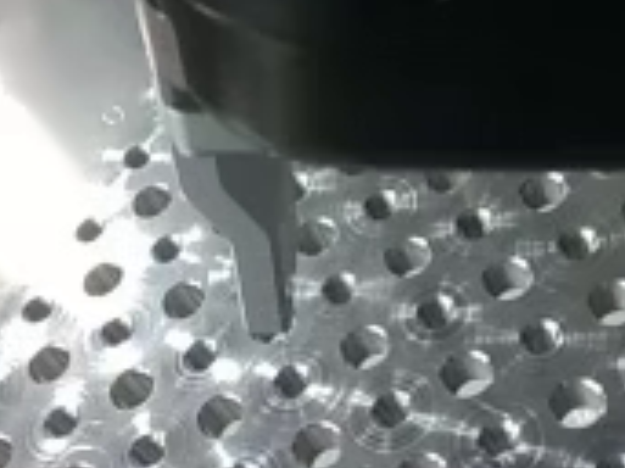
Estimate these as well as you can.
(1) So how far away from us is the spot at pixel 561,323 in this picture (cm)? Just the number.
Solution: 18.7
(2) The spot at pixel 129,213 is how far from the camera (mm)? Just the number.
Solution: 236
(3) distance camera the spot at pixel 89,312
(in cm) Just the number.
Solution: 22.4
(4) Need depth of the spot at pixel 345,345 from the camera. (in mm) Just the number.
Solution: 199
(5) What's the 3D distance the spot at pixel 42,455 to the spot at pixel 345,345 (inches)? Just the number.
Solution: 2.3
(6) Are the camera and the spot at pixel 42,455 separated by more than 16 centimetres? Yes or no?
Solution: yes
